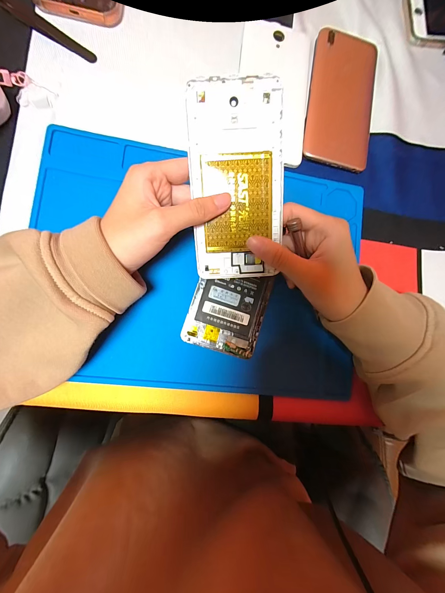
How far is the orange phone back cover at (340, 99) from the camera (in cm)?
26.7
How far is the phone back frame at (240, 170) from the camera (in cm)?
19.1
